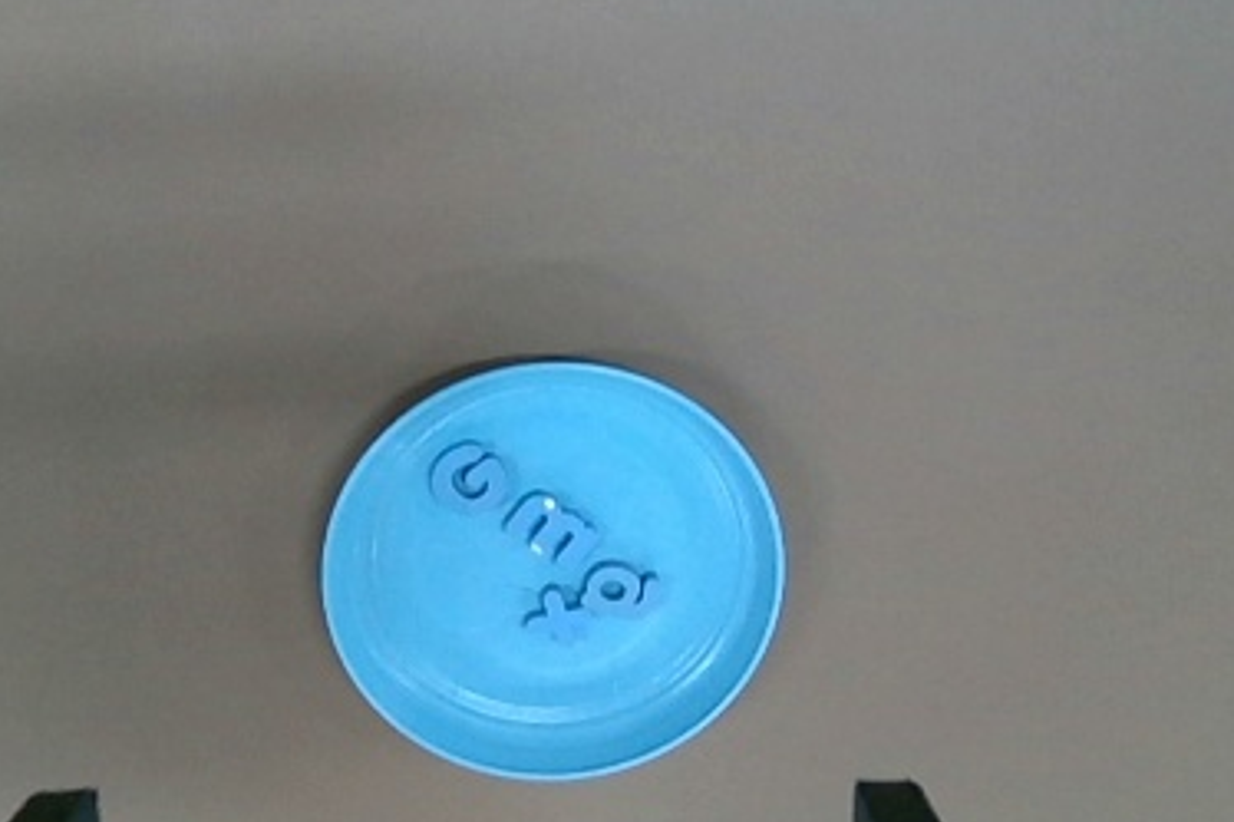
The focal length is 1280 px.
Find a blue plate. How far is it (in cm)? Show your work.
Position in the image: (549, 569)
Endpoints: (324, 571), (783, 571)
Apparent size = 783 − 324 = 459 px
Physical size ≈ 19.7 cm
Depth = focal length × physical size ÷ apparent size = 1280 × 19.7 ÷ 459 = 54.9 cm
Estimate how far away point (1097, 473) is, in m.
0.570
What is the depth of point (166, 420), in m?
0.541
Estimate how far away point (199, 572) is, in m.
0.562
